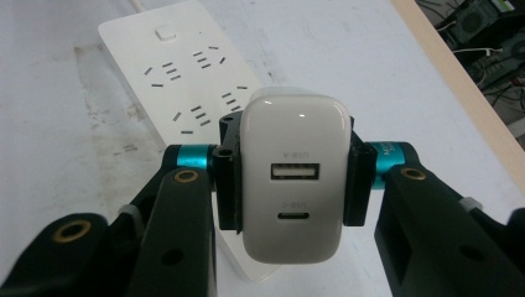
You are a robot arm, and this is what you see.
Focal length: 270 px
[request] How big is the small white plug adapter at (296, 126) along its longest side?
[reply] Approximately 5.4 centimeters.
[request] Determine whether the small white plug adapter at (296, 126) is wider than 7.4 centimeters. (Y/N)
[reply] N.
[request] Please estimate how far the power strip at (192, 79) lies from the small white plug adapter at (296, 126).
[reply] Approximately 14.3 centimeters.
